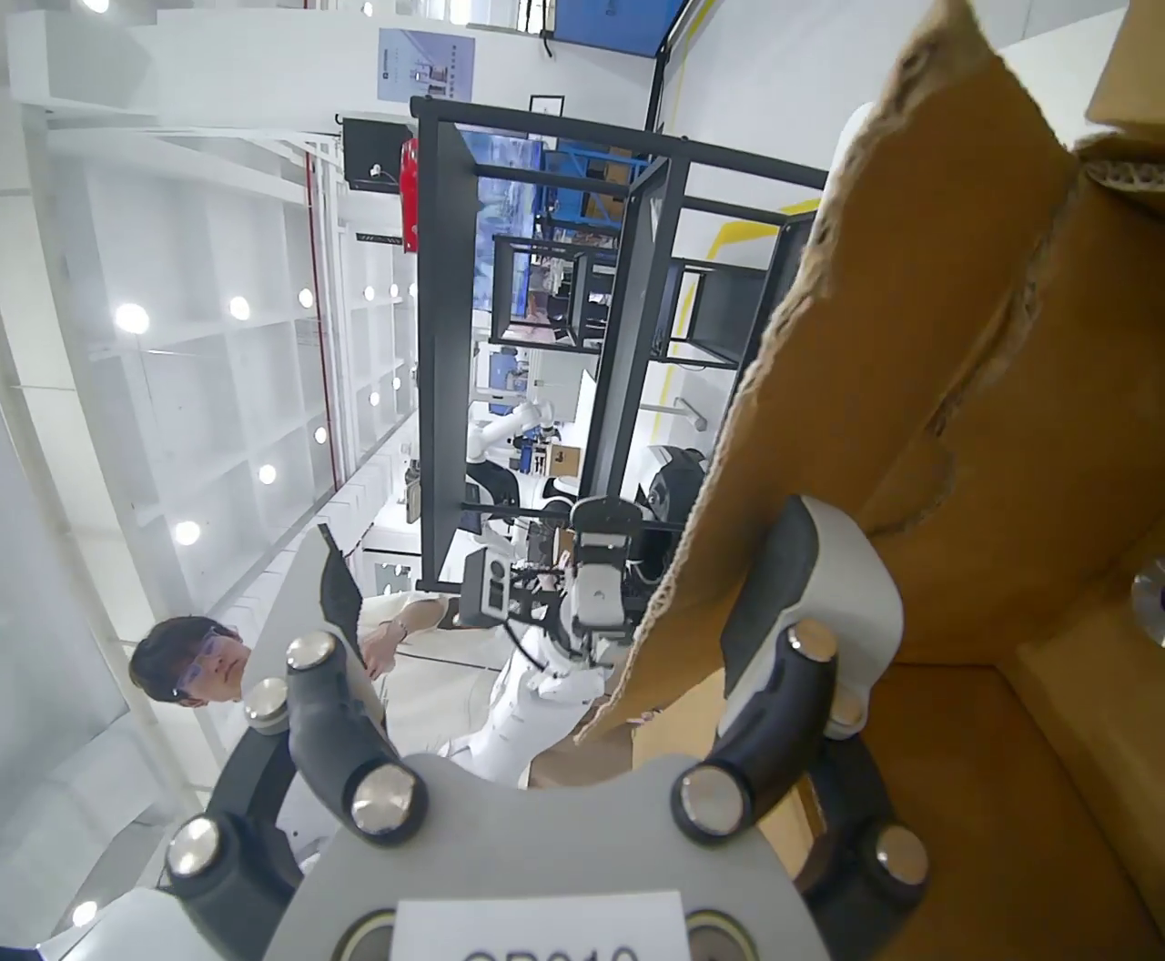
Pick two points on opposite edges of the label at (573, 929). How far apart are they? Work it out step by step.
Real size ≈ 3.8 cm
Edge pixels: (393, 936), (685, 925)
Apparent size = sqrt((685 - 393)^2 + (936 - 925)^2) = 292 px
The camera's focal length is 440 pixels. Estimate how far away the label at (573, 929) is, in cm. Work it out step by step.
Distance = focal length * real size / apparent size = 440 * 3.8 / 292 = 5.7 cm
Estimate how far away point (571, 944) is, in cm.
5.4
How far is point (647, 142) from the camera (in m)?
0.568
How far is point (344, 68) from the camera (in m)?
2.747
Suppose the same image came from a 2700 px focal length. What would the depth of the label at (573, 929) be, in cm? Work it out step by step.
Distance = focal length * real size / apparent size = 2700 * 3.8 / 292 = 35.1 cm
